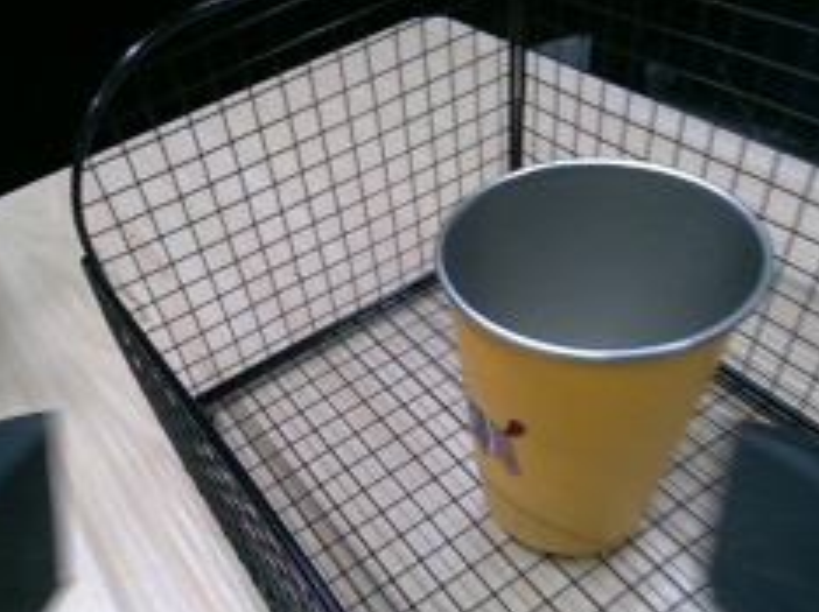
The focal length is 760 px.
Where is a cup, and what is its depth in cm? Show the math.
Location: (603, 260)
Edge pixels: (480, 482), (657, 164)
Span in the image = √((657 - 480)² + (482 - 164)²) = 364 px
True span ≈ 11.3 cm
Depth = focal length · true span / span in the image = 760 · 11.3 / 364 = 23.6 cm
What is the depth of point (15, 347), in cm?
41.3
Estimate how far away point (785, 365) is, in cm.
31.0
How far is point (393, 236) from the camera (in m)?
0.410
